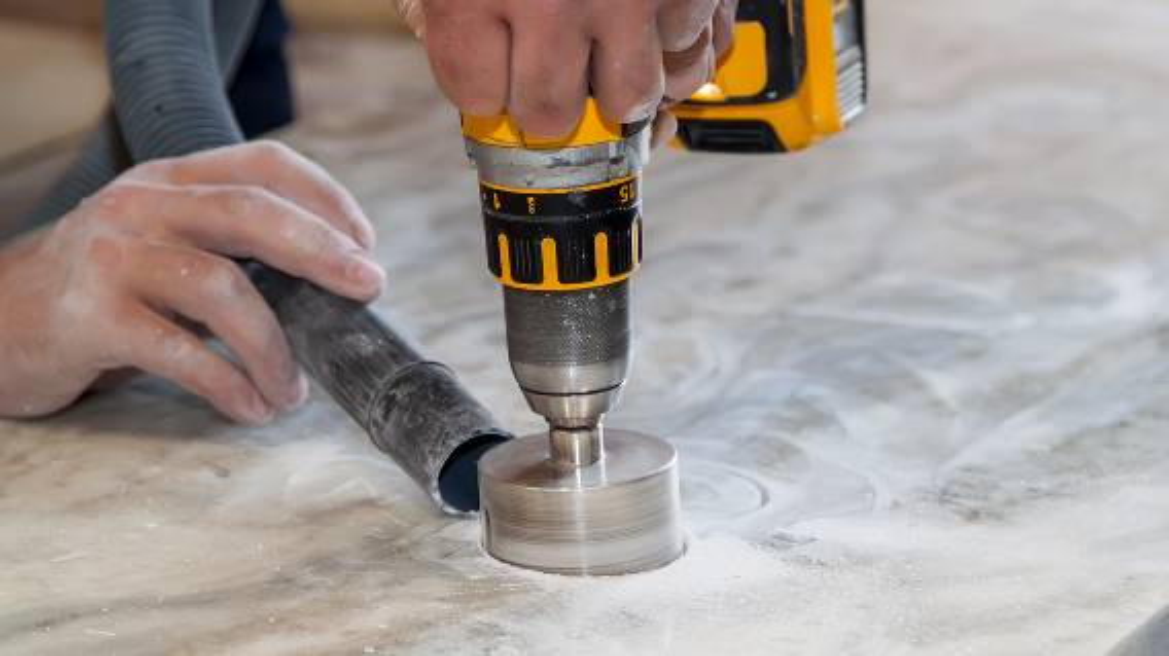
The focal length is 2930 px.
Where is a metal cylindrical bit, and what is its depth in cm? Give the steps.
Location: (583, 506)
Edges: (480, 504), (680, 508)
Size in pixels = √((680 - 480)² + (508 - 504)²) = 200 px
True size ≈ 6.8 cm
Depth = focal length × true size / size in pixels = 2930 × 6.8 / 200 = 99.6 cm
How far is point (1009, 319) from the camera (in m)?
1.241
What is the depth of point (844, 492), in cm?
106.9
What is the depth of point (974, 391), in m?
1.160
